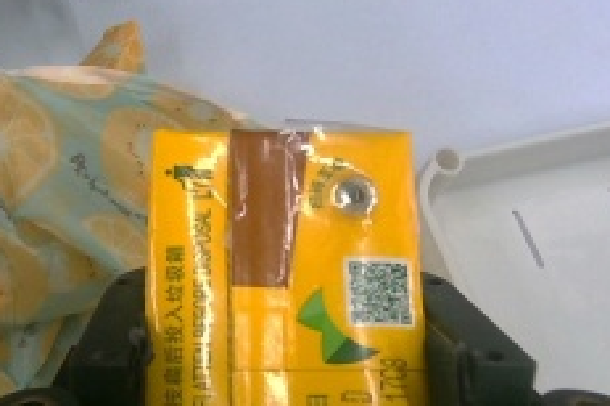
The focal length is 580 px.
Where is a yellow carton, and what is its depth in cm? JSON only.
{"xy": [283, 220], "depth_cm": 8.6}
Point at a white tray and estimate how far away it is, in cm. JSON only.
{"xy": [606, 228], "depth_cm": 31.6}
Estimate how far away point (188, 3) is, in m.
0.346
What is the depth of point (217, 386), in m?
0.081
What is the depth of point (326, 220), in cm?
8.6
